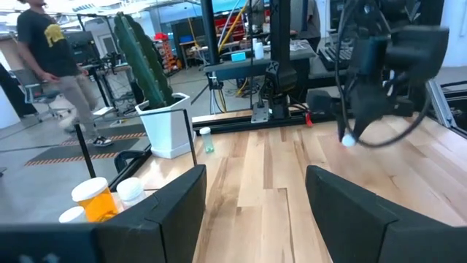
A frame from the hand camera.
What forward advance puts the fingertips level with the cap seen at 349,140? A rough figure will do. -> around 0.35 m
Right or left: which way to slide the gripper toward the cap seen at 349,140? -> right
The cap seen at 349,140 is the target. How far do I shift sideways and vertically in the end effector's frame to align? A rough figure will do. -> right by 0.22 m; down by 0.12 m
